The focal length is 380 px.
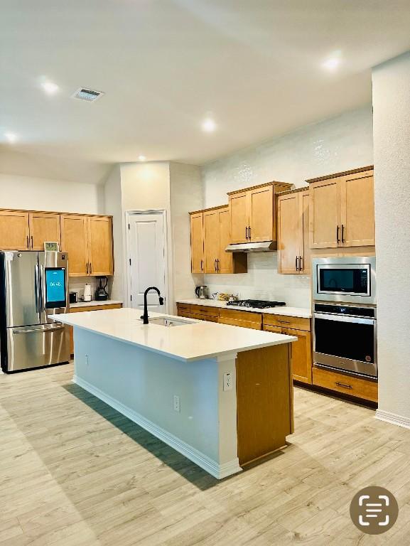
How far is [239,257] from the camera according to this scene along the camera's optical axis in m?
5.62

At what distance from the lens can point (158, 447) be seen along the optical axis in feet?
9.66

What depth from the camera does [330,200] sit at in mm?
3889

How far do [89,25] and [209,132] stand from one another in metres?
2.44

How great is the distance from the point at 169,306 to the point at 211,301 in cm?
72

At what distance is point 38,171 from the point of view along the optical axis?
605 cm

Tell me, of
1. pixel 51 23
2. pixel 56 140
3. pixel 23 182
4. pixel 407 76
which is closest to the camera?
pixel 51 23

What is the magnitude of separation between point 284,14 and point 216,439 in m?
2.90

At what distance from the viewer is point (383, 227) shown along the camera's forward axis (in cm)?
329

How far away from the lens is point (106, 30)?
2.73 m

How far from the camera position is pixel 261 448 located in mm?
2740

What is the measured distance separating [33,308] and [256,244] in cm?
325

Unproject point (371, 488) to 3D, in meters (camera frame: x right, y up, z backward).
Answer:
(1.03, -1.33, -2.34)

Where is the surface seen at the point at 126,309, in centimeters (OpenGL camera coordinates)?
(-95, -45, -462)

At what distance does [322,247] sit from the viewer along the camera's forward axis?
3963 millimetres

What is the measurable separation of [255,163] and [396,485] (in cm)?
435

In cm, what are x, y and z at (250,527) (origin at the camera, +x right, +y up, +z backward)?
(24, -135, -200)

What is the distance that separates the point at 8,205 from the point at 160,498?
515 centimetres

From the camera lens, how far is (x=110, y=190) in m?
6.57

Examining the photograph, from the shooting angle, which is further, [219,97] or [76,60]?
[219,97]

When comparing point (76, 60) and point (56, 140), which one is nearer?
point (76, 60)

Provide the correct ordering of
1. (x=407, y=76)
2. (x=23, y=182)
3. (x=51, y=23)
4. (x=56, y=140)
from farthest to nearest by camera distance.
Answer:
(x=23, y=182) > (x=56, y=140) > (x=407, y=76) > (x=51, y=23)

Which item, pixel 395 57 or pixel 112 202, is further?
pixel 112 202
